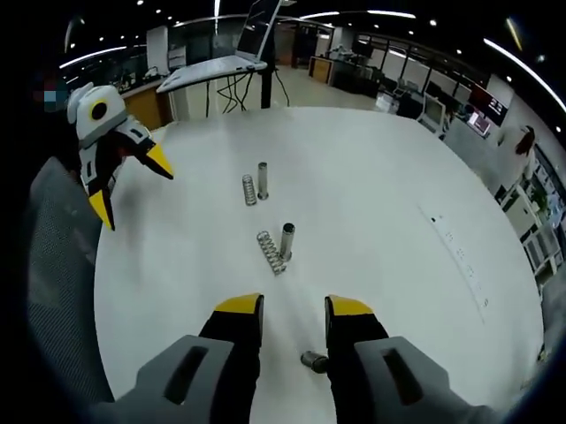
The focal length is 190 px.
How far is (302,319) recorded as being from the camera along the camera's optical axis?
0.568ft

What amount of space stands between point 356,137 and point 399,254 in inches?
13.00

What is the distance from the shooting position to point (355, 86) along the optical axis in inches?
152.05

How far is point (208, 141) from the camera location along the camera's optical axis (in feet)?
1.17

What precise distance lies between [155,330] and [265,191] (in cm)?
23.3

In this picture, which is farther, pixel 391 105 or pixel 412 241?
pixel 391 105

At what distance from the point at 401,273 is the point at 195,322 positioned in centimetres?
26.0

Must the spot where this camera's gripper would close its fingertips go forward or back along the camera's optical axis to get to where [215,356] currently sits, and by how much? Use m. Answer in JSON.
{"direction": "back", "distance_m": 0.076}

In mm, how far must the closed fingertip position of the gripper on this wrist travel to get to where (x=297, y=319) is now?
66

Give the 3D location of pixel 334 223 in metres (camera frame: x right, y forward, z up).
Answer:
(0.061, 0.254, -0.011)

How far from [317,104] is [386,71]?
386.6cm

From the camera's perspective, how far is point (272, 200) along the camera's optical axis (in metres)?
0.27

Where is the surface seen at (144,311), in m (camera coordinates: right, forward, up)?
(-0.170, 0.147, -0.112)

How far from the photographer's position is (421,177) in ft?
1.21

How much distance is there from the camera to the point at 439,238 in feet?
0.85

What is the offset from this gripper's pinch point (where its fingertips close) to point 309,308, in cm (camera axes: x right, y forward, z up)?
(1.6, 5.6, -3.7)

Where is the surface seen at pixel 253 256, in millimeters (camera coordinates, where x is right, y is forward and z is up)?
(-43, 213, -48)

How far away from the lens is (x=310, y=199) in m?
0.28

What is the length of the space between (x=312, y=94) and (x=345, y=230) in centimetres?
390.4

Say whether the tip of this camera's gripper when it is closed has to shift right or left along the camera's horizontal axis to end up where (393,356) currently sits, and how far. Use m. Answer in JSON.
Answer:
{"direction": "right", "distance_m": 0.032}

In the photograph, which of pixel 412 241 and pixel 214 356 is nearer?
pixel 214 356

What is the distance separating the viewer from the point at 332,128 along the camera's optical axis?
0.45m

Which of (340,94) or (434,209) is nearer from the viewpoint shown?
(434,209)

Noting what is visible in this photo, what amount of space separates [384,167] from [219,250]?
36.0cm

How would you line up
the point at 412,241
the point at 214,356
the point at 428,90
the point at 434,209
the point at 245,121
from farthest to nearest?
the point at 428,90 > the point at 245,121 > the point at 434,209 > the point at 412,241 > the point at 214,356

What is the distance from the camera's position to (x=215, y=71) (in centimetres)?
30.9

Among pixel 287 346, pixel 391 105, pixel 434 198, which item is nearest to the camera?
pixel 287 346
